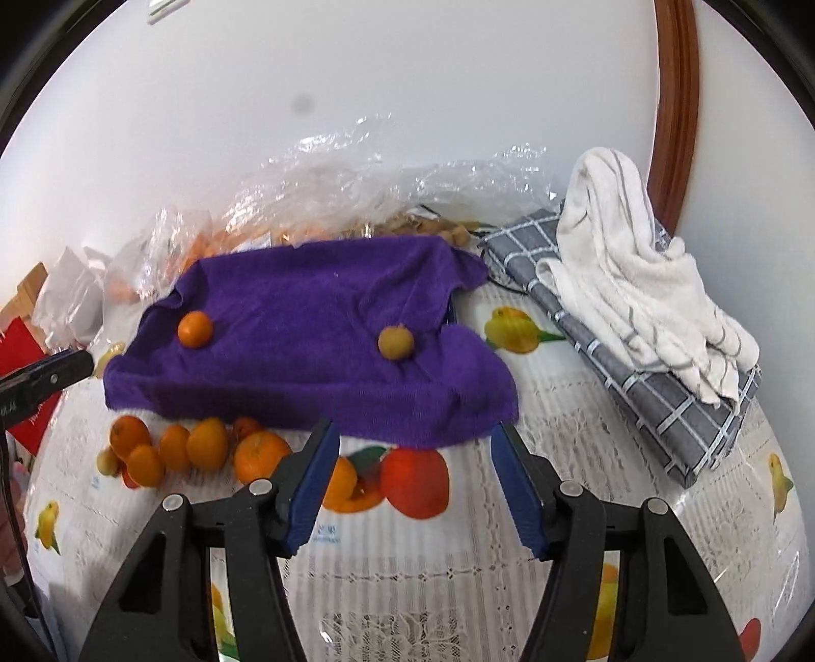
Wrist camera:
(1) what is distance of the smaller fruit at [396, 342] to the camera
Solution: The camera is separated from the smaller fruit at [396, 342] by 23.2 centimeters.
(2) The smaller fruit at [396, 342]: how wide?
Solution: The span of the smaller fruit at [396, 342] from edge to edge is 2.9 centimeters.
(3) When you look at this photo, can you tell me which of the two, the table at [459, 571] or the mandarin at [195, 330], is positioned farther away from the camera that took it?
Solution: From the camera's viewpoint, the farther of the table at [459, 571] and the mandarin at [195, 330] is the mandarin.
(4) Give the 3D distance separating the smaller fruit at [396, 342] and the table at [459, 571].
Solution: The estimated distance from the table at [459, 571] to the smaller fruit at [396, 342] is 16.1 centimeters.
